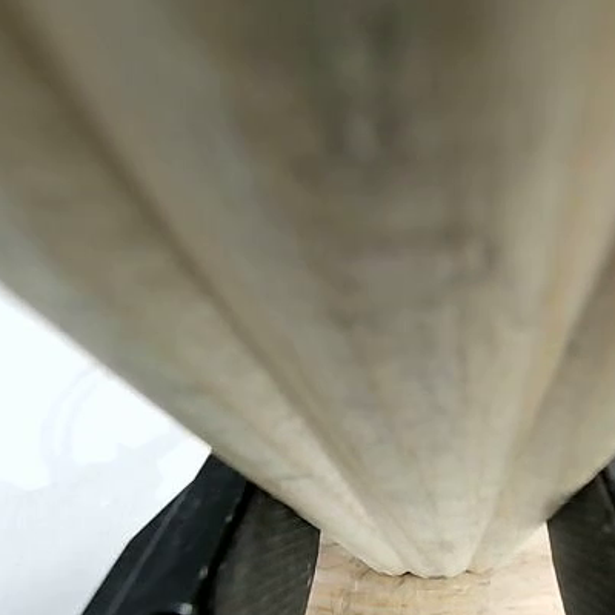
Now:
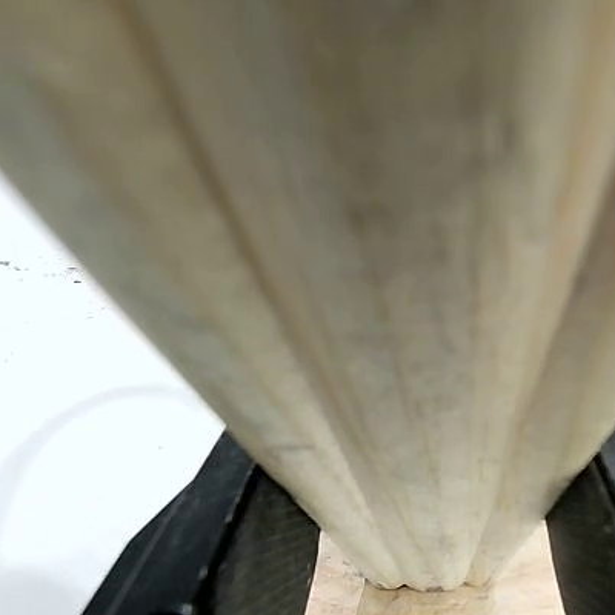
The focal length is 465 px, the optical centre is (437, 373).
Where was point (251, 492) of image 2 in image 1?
on the gripper
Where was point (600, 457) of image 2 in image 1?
on the gripper
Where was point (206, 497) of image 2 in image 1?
on the gripper
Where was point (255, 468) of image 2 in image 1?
on the gripper
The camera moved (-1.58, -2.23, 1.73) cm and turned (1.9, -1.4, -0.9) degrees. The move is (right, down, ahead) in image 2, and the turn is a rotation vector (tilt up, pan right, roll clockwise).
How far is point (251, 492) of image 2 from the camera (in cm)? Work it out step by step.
Match in image 1: it moves with the camera, so can't triangulate
Depth by eye ~ 6.3 cm
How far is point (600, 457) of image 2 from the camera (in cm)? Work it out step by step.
Match in image 1: it moves with the camera, so can't triangulate
Depth by eye ~ 6.6 cm
